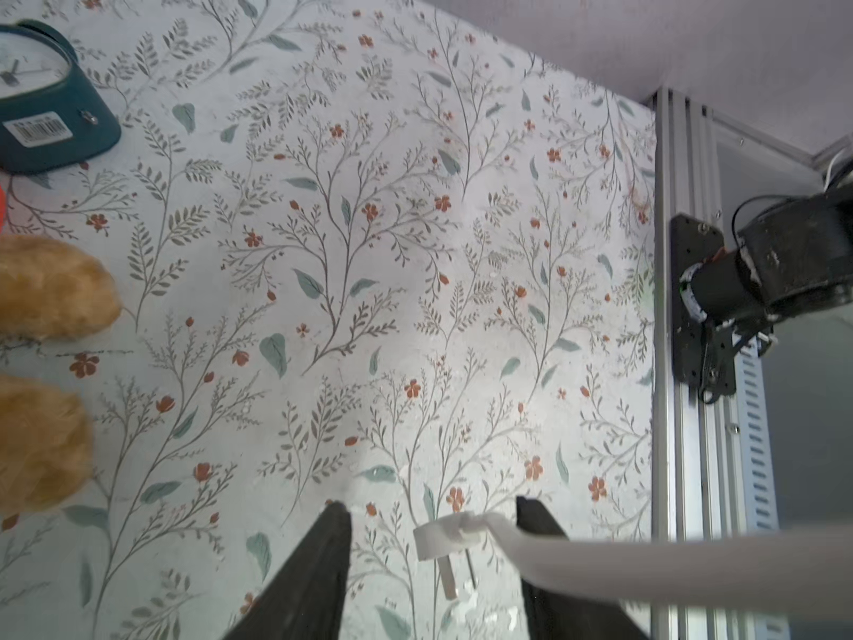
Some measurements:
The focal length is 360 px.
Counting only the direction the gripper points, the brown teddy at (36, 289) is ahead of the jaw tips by 5.4 in.
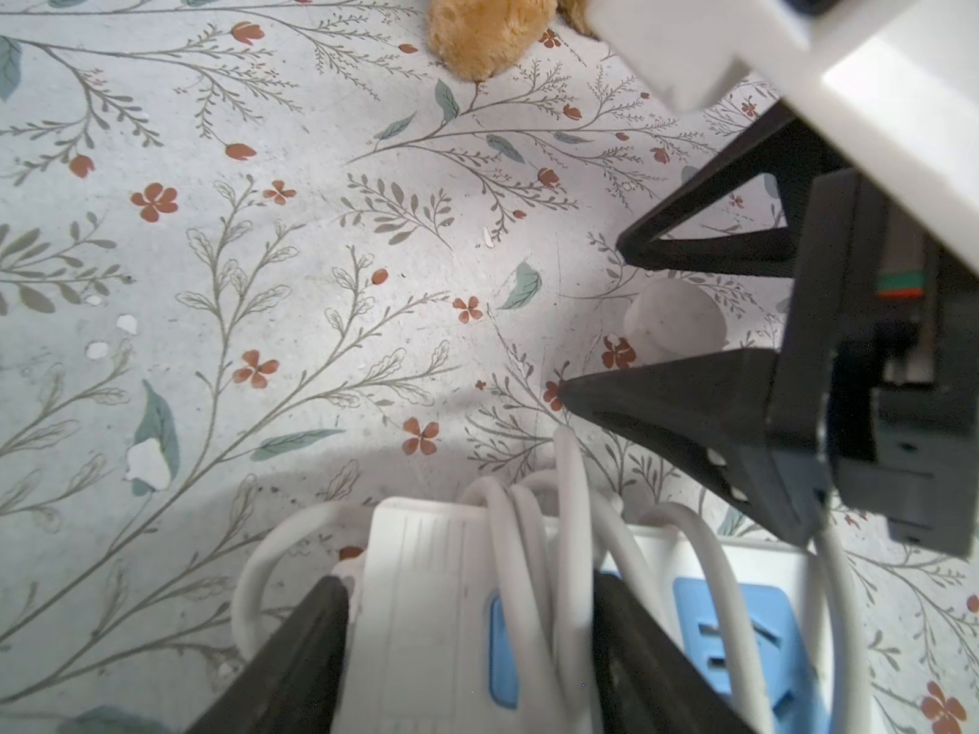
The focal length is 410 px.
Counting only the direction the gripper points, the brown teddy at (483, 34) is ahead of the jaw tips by 7.9 in.
